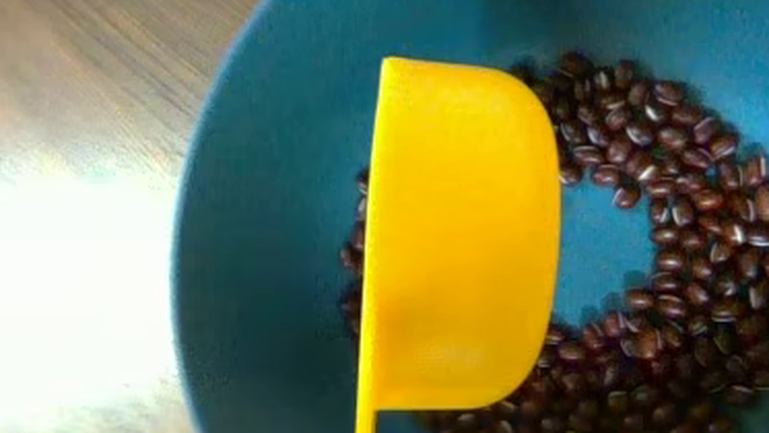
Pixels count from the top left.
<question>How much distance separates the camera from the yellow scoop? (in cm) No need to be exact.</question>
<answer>Around 10 cm.</answer>
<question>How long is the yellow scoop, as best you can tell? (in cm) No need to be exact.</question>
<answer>6 cm or so.</answer>
